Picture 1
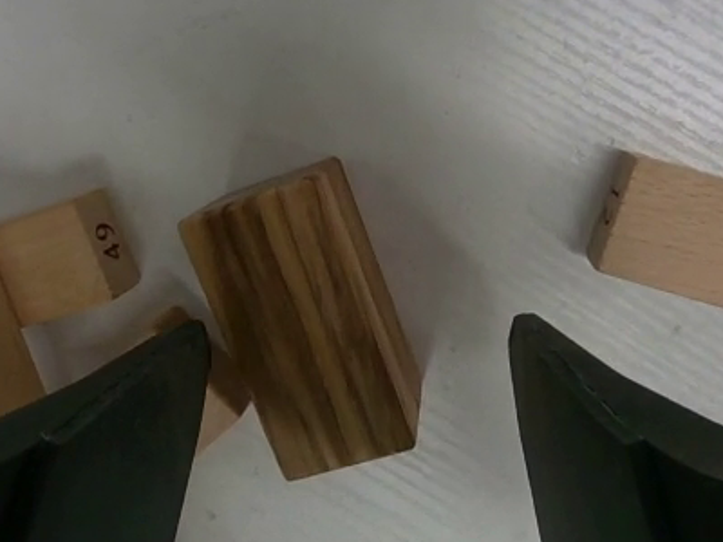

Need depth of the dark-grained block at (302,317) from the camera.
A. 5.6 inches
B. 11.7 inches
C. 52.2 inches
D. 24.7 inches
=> A
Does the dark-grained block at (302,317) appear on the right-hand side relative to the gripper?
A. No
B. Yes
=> A
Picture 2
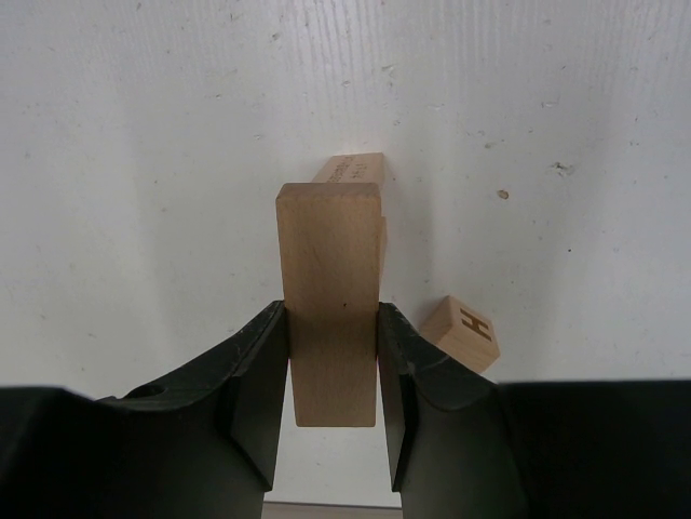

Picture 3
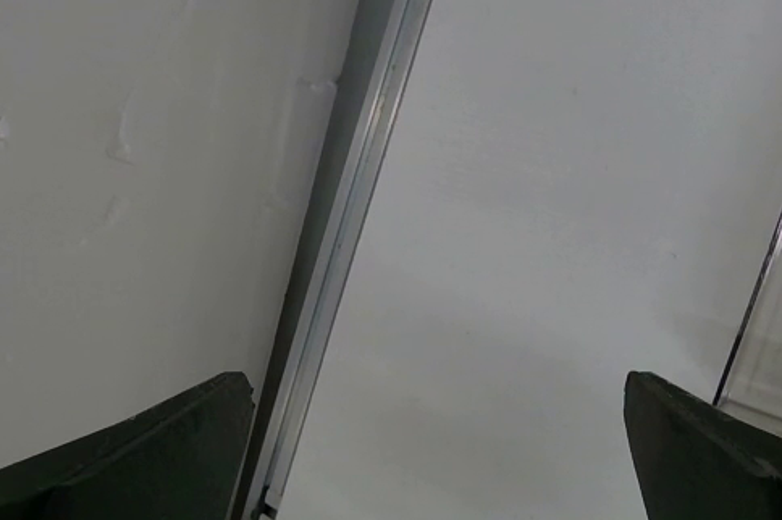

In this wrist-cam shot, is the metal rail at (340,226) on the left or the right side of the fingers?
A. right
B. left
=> B
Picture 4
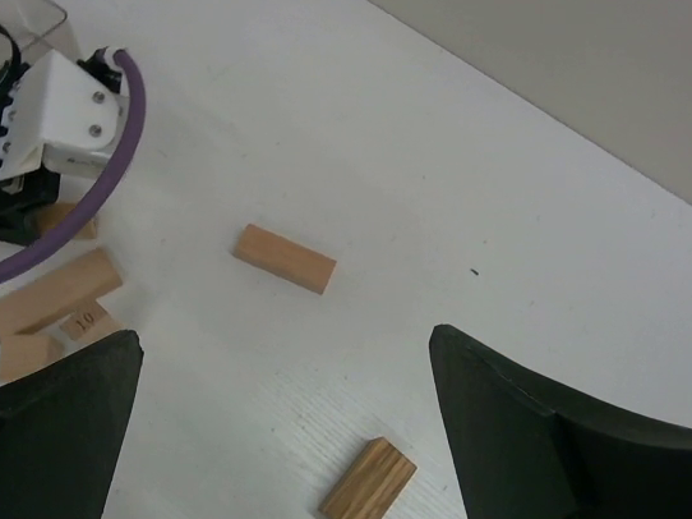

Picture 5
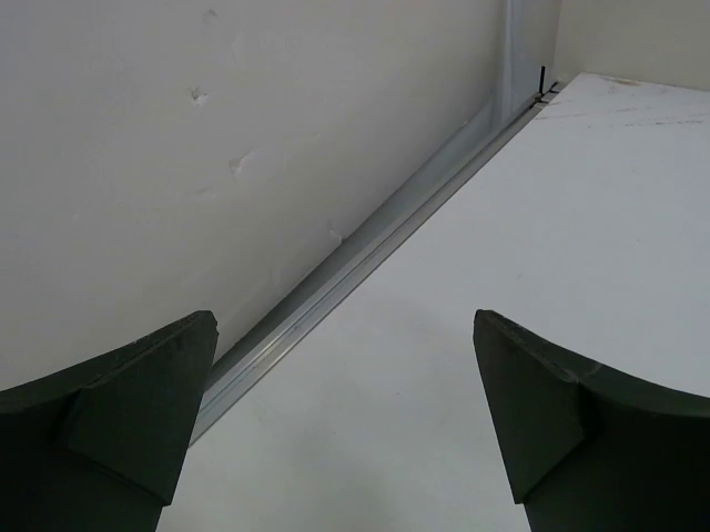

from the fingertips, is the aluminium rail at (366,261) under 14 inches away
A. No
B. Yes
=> B
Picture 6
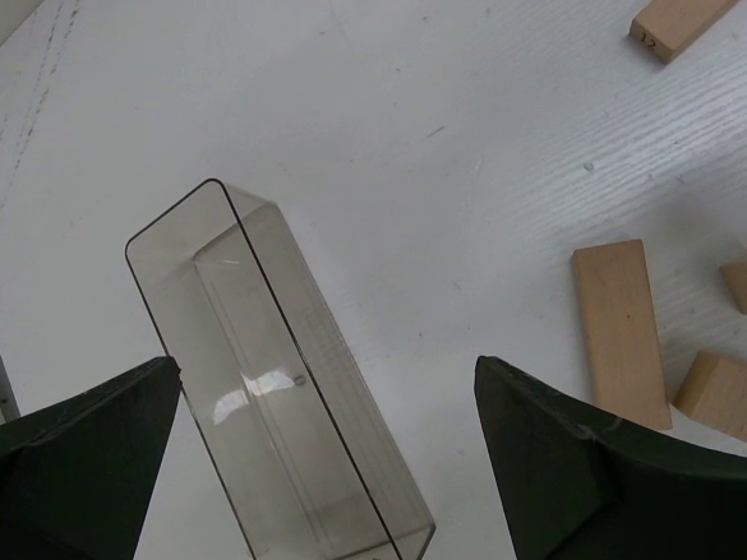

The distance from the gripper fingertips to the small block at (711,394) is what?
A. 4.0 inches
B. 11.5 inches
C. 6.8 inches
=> C
